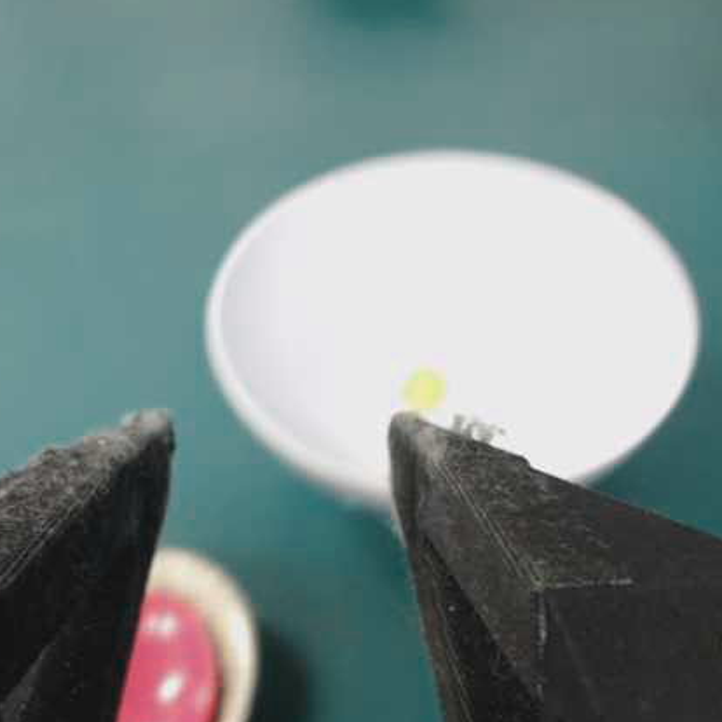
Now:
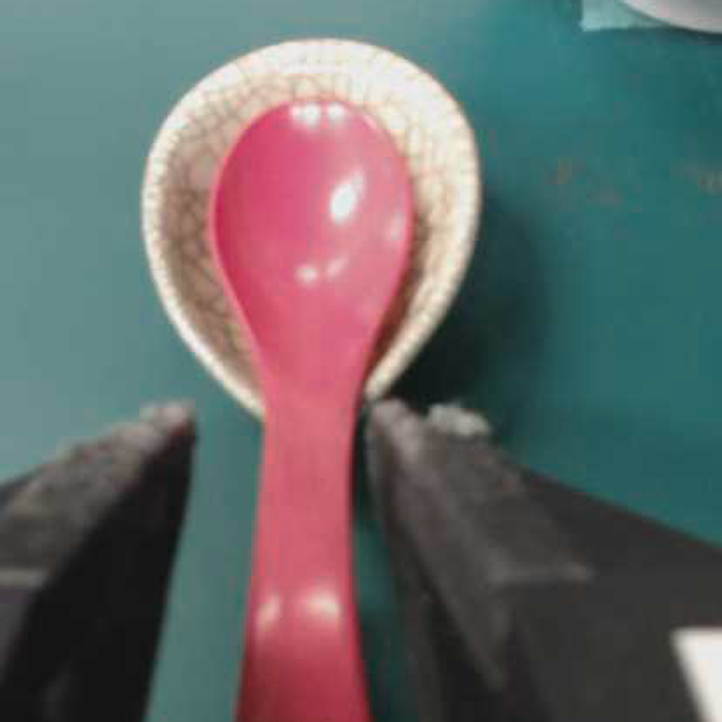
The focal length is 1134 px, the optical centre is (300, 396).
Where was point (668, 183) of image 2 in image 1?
[390, 634]
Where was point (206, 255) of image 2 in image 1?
hidden
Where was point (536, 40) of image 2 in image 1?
[312, 516]
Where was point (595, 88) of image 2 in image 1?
[348, 556]
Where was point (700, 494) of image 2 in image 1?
out of view
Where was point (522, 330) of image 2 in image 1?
out of view
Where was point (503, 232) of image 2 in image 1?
[280, 675]
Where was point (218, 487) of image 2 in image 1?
out of view
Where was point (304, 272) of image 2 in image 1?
out of view
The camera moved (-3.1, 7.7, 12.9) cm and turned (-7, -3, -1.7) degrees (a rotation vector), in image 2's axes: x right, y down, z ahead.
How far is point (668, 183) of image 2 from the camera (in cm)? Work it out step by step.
In image 1: (390, 634)
Lens distortion: small
Corrected for the turn = (390, 634) rotated by (7, 3, 1.7) degrees = (443, 497)
Shift in y = 497 - 183 = 314 px
Pixels from centre = 497 - 396 = 101 px
Depth = (focal length * move down - pixels from centre * move ahead) / shift = (1134 * 7.7 - 101 * 12.9) / 314 = (8731.8 - 1302.9) / 314 = 7428.9 / 314 = 23.7 cm
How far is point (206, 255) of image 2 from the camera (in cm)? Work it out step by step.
In image 1: hidden, so can't triangulate
Depth ~ 21.0 cm
